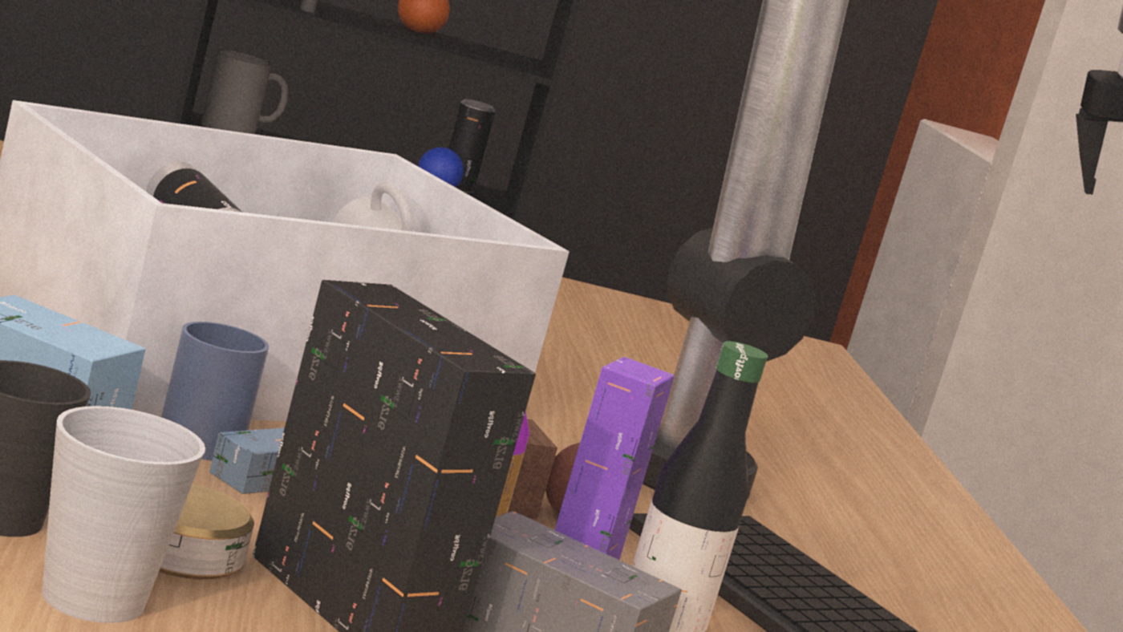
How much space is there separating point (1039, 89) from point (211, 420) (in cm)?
164.0

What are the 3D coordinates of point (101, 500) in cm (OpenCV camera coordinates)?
(-26.7, 10.7, 113.8)

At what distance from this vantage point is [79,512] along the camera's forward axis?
1.14 metres

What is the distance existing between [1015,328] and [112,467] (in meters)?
1.95

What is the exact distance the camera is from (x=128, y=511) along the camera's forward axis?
114.2cm

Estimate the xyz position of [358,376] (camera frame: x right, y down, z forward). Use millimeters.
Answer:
(-129, 38, 1243)

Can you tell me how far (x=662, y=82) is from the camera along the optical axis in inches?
165.99

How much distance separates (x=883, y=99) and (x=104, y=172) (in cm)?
293.7

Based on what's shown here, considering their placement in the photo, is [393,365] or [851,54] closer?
[393,365]

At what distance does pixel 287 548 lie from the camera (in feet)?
4.24

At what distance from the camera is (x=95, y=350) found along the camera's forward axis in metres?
1.40

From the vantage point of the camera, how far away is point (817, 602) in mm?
1491

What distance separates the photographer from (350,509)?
124.2 cm

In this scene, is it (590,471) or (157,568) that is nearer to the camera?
(157,568)

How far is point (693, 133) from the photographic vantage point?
4.25m

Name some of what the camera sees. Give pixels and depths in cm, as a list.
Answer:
- bottle (703, 492): 126.5 cm
- mug (215, 380): 146.0 cm

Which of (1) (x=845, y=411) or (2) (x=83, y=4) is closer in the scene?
(1) (x=845, y=411)

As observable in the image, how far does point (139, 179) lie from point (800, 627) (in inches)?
29.50
